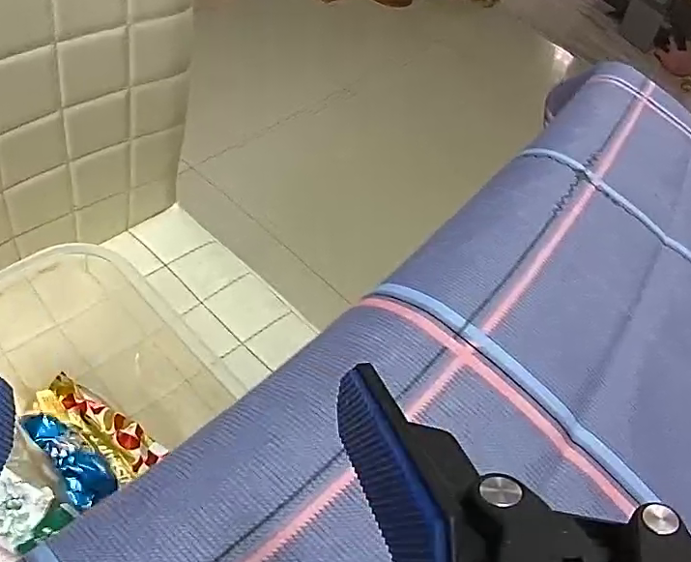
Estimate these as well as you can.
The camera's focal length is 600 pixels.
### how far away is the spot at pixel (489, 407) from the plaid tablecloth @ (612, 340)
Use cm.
approx. 8.3 centimetres

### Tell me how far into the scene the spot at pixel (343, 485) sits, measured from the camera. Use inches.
approx. 7.4 inches

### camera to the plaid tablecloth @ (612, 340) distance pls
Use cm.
approx. 25.9 centimetres

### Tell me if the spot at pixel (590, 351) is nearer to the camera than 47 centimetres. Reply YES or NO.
YES

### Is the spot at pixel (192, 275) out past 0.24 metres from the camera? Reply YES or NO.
YES

